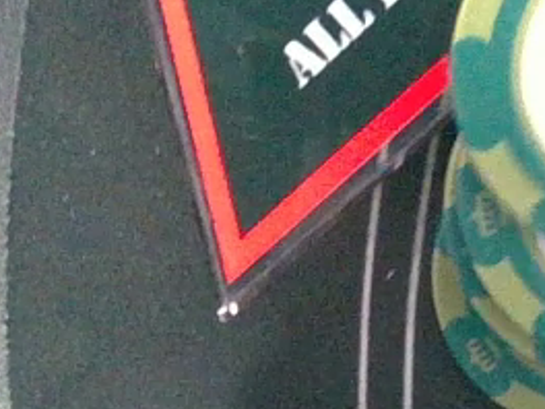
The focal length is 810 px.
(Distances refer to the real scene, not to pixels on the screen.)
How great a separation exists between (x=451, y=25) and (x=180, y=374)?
0.055m

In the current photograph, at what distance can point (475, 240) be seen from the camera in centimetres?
8.4

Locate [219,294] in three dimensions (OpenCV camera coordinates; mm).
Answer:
(-6, 10, 93)

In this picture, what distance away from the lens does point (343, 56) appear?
0.285 feet

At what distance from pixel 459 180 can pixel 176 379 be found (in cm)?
4.5

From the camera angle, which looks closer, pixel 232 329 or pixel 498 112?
pixel 498 112

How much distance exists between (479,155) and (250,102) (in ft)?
0.084

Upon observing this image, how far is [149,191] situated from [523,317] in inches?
1.87

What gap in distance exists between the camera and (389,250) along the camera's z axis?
99 millimetres

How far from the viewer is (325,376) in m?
0.102

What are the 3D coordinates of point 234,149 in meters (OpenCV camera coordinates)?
(-0.004, -0.006, 0.090)

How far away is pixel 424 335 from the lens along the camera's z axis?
0.328 feet

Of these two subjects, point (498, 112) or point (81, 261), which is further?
point (81, 261)

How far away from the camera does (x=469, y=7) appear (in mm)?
79

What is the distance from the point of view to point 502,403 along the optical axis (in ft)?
0.317

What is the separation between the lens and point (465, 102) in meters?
0.079

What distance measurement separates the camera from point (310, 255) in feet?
0.330

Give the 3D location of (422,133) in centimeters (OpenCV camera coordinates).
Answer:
(1.6, -0.8, 8.6)
